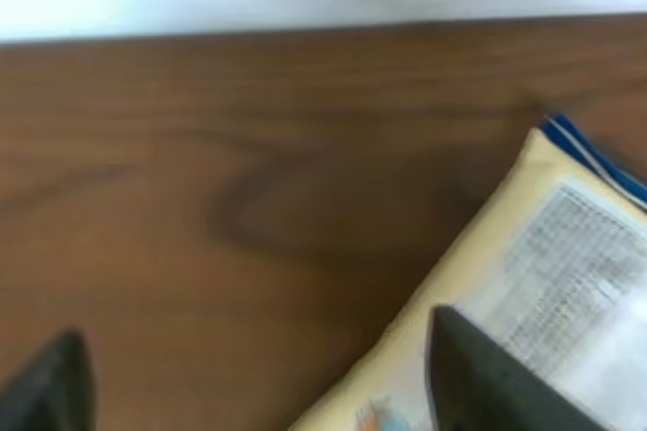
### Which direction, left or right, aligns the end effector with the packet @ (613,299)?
right

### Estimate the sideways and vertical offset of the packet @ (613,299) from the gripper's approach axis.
right 14 cm and down 9 cm

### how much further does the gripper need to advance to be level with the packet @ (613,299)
13 cm

